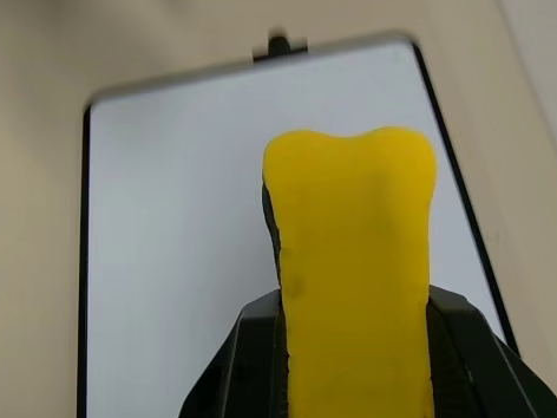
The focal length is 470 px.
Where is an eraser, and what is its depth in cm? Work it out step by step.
Position in the image: (351, 300)
Endpoints: (283, 308), (426, 306)
Size in pixels = √((426 - 283)² + (308 - 306)²) = 143 px
Physical size ≈ 2.5 cm
Depth = focal length × physical size / size in pixels = 470 × 2.5 / 143 = 8.2 cm
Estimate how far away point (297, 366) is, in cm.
7.9
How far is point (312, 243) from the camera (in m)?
0.086
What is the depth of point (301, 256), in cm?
8.5
